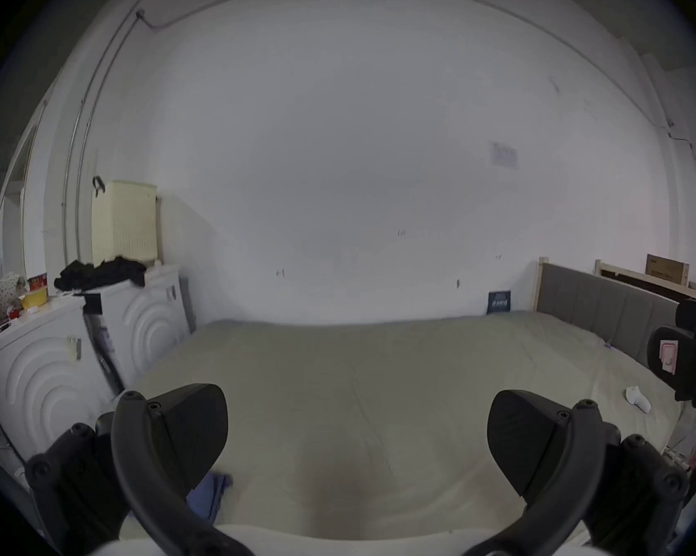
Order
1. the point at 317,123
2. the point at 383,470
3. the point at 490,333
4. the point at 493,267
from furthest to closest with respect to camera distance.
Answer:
the point at 493,267 > the point at 317,123 > the point at 490,333 > the point at 383,470

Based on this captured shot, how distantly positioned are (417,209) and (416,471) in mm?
1113

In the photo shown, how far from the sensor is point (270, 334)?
1.045 m

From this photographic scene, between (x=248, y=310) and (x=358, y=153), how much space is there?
1.038m

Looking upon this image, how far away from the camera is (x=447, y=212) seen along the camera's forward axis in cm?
114.1

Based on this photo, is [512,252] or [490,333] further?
[512,252]

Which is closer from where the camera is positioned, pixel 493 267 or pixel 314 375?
pixel 314 375

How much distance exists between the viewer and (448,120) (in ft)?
3.401

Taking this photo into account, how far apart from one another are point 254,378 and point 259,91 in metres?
1.457

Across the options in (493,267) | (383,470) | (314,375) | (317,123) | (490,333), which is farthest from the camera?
(493,267)

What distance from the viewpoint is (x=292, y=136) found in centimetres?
107.0

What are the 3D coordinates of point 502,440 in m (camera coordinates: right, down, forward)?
(0.058, 0.062, 0.061)

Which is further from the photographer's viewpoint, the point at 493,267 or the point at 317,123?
the point at 493,267

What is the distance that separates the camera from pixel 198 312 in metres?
1.257

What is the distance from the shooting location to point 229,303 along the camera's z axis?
4.077 feet

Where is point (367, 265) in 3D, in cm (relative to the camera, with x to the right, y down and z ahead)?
(10.2, -6.4, 119.7)

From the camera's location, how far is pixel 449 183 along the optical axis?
1.111m

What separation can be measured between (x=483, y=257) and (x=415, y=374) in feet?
2.807

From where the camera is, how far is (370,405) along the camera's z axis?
22.69 inches

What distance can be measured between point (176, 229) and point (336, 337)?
114.9cm

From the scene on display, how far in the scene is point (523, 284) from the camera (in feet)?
3.967

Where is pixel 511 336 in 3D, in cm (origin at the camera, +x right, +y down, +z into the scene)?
(74.6, 27.0, 87.4)

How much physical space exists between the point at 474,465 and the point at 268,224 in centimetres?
126.4
